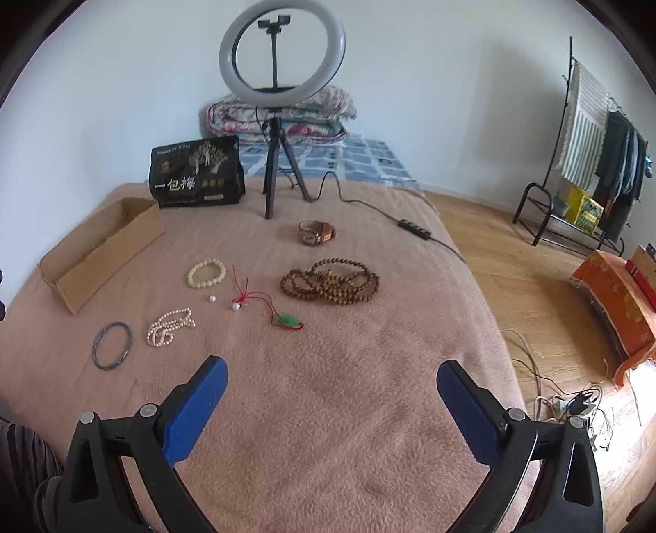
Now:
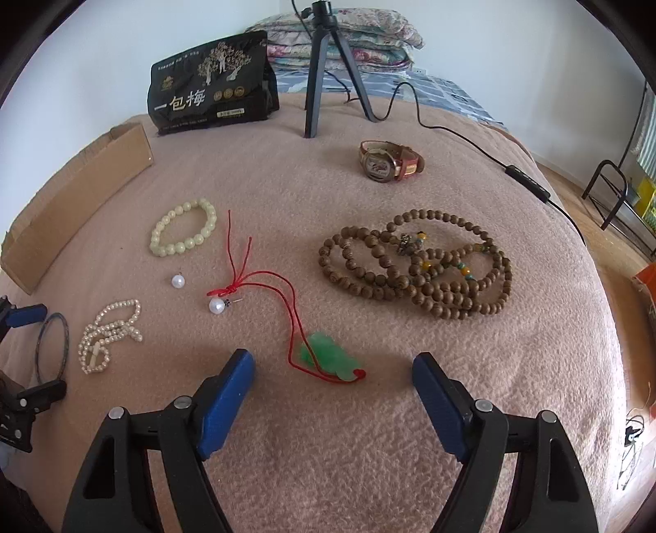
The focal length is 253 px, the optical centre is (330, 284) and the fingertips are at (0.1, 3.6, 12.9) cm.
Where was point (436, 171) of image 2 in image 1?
[345, 234]
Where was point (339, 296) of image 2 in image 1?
[291, 299]
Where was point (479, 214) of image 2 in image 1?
[365, 256]
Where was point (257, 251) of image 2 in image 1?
[251, 283]
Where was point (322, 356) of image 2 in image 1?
[285, 320]
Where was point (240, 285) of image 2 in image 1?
[245, 298]
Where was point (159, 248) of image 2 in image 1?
[195, 284]
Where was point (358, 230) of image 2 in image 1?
[297, 270]
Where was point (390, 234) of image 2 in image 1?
[313, 272]
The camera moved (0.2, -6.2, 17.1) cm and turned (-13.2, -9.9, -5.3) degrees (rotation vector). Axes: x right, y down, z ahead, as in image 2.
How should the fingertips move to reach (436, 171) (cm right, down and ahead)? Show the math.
In image 1: (345, 234)
Lens distortion: too large to triangulate
Depth ~ 22.2 cm
Right of the camera ~ 10.9 cm
Down from the camera ~ -11.5 cm
From the fingertips = (right, down, depth) - fingertips = (10.9, -11.5, 22.2) - (0.1, 3.6, 12.9) = (10.8, -15.1, 9.3) cm
Between the fingers? no
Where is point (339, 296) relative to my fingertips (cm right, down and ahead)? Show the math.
In image 1: (291, 299)
Lens distortion: small
With the camera's turn undone = (291, 299) rotated by (13.2, 9.9, 5.3) degrees = (336, 239)
Shift in y = 239 - 296 = -57 px
Pixels from centre = 239 - 284 = -45 px
Depth = (focal length * move down - pixels from centre * move ahead) / shift = (253 * (-6.2) - (-45) * 17.1) / (-57) = (-1568.6 - (-769.5)) / (-57) = -799.1 / (-57) = 14.0 cm
Right of the camera = (x - centre x) * depth / focal length = (339 - 330) * 14.0 / 253 = 0.5 cm
Down from the camera = (y - centre y) * depth / focal length = (296 - 284) * 14.0 / 253 = 0.7 cm
From the fingertips = (right, down, depth) - fingertips = (0.5, 0.7, 14.0) - (0.1, 3.6, 12.9) = (0.4, -2.9, 1.1) cm
Between the fingers? no
